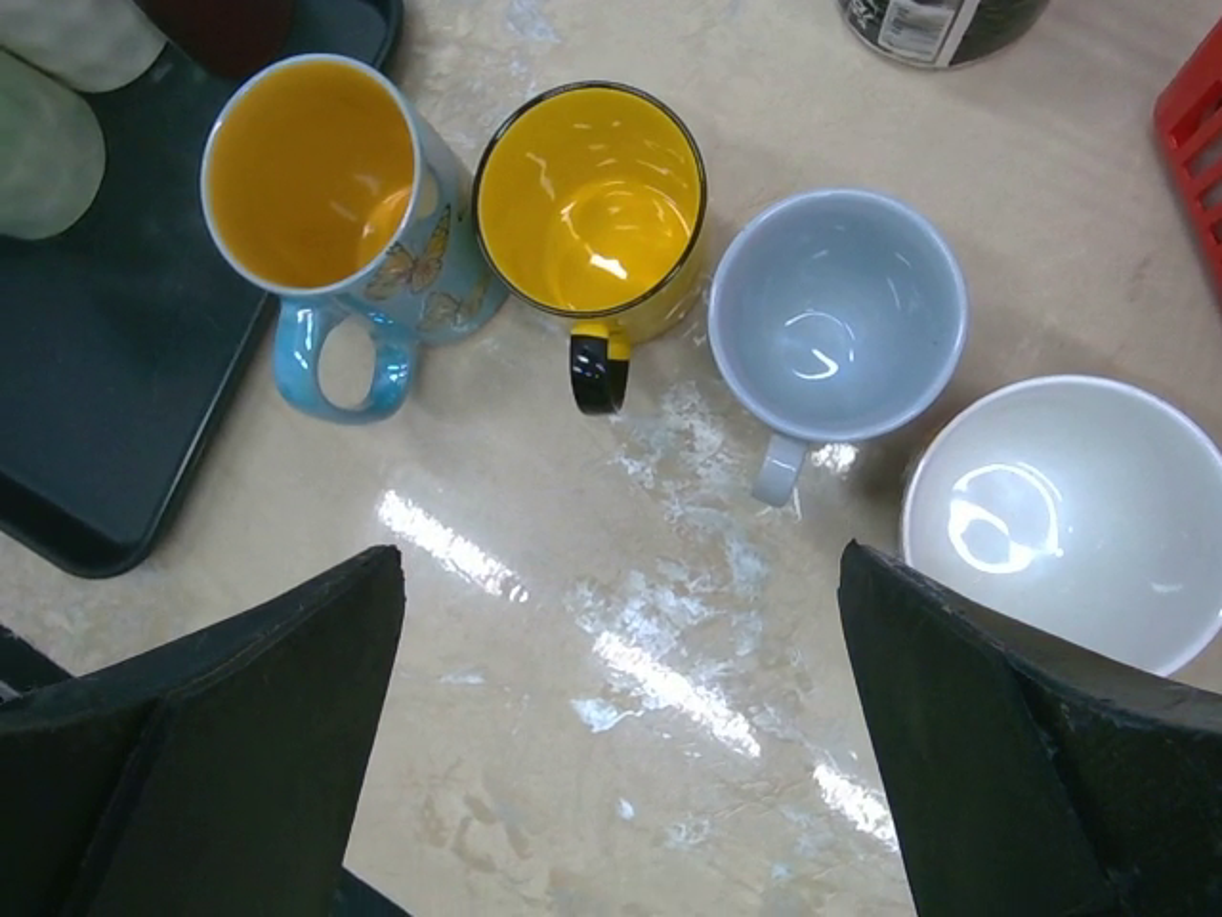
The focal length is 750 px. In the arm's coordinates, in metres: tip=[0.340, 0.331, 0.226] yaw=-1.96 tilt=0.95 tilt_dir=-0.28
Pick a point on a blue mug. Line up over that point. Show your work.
Blue mug: pixel (337, 199)
Spot straight below the gripper: (689, 538)
Error right in the image ≈ -0.144 m
Error up in the image ≈ 0.144 m
Image right, in the arm's axes = (cos(yaw), sin(yaw)) = (cos(-1.96), sin(-1.96)) = (-0.379, -0.925)
Image up, in the arm's axes = (-sin(yaw), cos(yaw)) = (0.925, -0.379)
Move = error right * image right + error up * image up = -0.144 * (-0.379, -0.925) + 0.144 * (0.925, -0.379) = (0.188, 0.079) m
New position = tip + move = (0.340, 0.331) + (0.188, 0.079) = (0.528, 0.410) m
Length of the move = sqrt(0.188^2 + 0.079^2) = 0.204 m
Lined up to begin with (within 0.02 m)? 0.204 >= 0.02, so no
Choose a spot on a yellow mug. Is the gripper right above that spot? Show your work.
Yellow mug: pixel (592, 186)
Spot straight below the gripper: (689, 538)
Error right in the image ≈ -0.042 m
Error up in the image ≈ 0.162 m
Image right, in the arm's axes = (cos(yaw), sin(yaw)) = (cos(-1.96), sin(-1.96)) = (-0.379, -0.925)
Image up, in the arm's axes = (-sin(yaw), cos(yaw)) = (0.925, -0.379)
Move = error right * image right + error up * image up = -0.042 * (-0.379, -0.925) + 0.162 * (0.925, -0.379) = (0.166, -0.023) m
New position = tip + move = (0.340, 0.331) + (0.166, -0.023) = (0.506, 0.308) m
Length of the move = sqrt(0.166^2 + (-0.023)^2) = 0.168 m
Lined up (within 0.02 m)? 0.168 >= 0.02, so no
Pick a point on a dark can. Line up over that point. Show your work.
Dark can: pixel (923, 33)
Spot straight below the gripper: (689, 538)
Error right in the image ≈ 0.102 m
Error up in the image ≈ 0.213 m
Image right, in the arm's axes = (cos(yaw), sin(yaw)) = (cos(-1.96), sin(-1.96)) = (-0.379, -0.925)
Image up, in the arm's axes = (-sin(yaw), cos(yaw)) = (0.925, -0.379)
Move = error right * image right + error up * image up = 0.102 * (-0.379, -0.925) + 0.213 * (0.925, -0.379) = (0.158, -0.175) m
New position = tip + move = (0.340, 0.331) + (0.158, -0.175) = (0.498, 0.156) m
Length of the move = sqrt(0.158^2 + (-0.175)^2) = 0.236 m
Lined up to begin with (within 0.02 m)? 0.236 >= 0.02, so no
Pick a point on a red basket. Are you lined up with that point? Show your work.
Red basket: pixel (1190, 104)
Spot straight below the gripper: (689, 538)
Error right in the image ≈ 0.199 m
Error up in the image ≈ 0.169 m
Image right, in the arm's axes = (cos(yaw), sin(yaw)) = (cos(-1.96), sin(-1.96)) = (-0.379, -0.925)
Image up, in the arm's axes = (-sin(yaw), cos(yaw)) = (0.925, -0.379)
Move = error right * image right + error up * image up = 0.199 * (-0.379, -0.925) + 0.169 * (0.925, -0.379) = (0.081, -0.248) m
New position = tip + move = (0.340, 0.331) + (0.081, -0.248) = (0.421, 0.083) m
Length of the move = sqrt(0.081^2 + (-0.248)^2) = 0.261 m
Lined up (within 0.02 m)? 0.261 >= 0.02, so no
